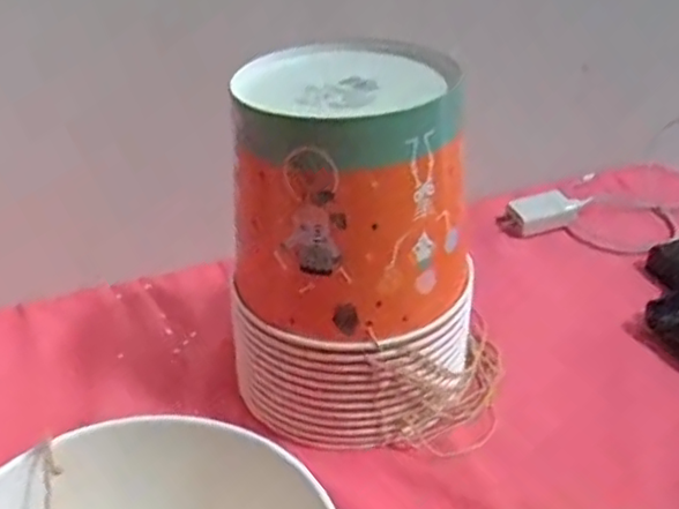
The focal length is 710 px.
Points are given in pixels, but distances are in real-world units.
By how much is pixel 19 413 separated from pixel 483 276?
0.422m

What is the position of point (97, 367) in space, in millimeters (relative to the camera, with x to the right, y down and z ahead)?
(-185, 86, 531)

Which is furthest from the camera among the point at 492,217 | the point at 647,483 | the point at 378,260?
the point at 492,217

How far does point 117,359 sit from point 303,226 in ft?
0.743

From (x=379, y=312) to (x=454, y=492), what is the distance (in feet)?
0.412

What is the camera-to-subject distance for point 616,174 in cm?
74.3

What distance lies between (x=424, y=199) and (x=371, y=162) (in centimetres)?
4.0

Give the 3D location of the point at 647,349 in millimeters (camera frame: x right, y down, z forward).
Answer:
(231, 72, 543)

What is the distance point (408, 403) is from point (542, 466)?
97 millimetres

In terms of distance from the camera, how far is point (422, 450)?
45.7 centimetres

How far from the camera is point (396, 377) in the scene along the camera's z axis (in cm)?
43.3

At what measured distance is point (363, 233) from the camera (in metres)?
0.388

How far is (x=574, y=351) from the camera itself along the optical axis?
2.020ft

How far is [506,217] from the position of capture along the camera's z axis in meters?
0.703

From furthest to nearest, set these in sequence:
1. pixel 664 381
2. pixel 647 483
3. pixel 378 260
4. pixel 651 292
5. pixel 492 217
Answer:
pixel 492 217
pixel 651 292
pixel 664 381
pixel 647 483
pixel 378 260

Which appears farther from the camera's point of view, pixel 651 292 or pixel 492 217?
pixel 492 217

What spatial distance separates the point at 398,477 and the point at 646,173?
0.449 metres

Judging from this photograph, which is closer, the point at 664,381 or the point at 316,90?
the point at 316,90

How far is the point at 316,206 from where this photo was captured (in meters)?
0.380

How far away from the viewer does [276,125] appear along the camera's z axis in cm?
38.6

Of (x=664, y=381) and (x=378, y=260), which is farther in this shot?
(x=664, y=381)

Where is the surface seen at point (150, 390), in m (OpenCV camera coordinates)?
(-0.138, 0.099, 0.508)

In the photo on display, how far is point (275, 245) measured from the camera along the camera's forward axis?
1.342 feet
